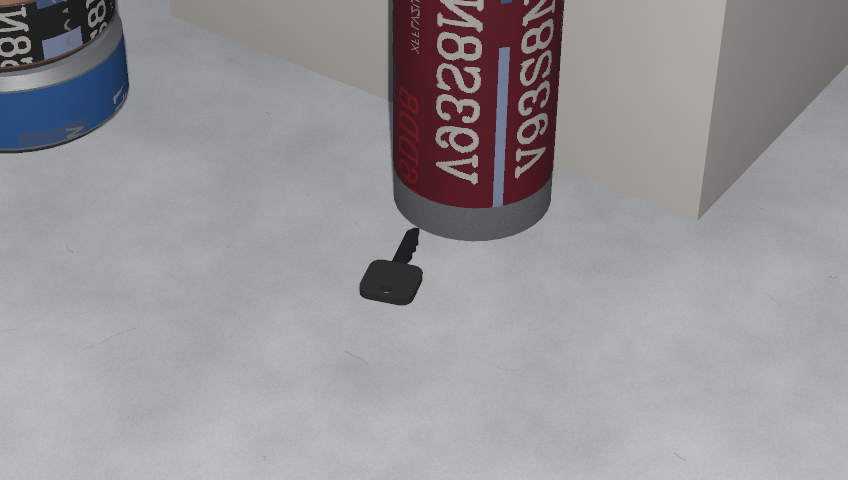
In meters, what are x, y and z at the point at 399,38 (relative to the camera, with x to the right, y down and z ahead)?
(-0.009, -0.070, 0.595)

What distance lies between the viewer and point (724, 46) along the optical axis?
0.595m

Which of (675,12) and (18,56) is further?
(18,56)

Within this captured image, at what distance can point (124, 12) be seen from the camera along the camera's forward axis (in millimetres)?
756

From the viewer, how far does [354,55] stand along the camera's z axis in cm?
70.0

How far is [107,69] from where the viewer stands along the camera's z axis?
0.670m

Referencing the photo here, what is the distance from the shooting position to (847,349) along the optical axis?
58.0cm

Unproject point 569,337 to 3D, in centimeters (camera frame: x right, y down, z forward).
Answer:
(5.0, 3.3, 58.4)

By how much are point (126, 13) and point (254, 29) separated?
67 millimetres

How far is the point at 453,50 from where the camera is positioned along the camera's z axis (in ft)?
1.899

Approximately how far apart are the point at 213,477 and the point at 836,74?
0.336m

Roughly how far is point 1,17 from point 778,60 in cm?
29.1

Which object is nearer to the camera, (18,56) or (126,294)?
(126,294)

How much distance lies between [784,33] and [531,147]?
112mm

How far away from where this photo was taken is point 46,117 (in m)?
0.658

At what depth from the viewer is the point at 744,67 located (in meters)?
0.620

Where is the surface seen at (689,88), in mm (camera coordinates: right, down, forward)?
(94, -54, 609)

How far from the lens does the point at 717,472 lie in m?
0.533

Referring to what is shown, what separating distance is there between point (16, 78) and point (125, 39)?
97mm

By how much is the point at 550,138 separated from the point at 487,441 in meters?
0.129
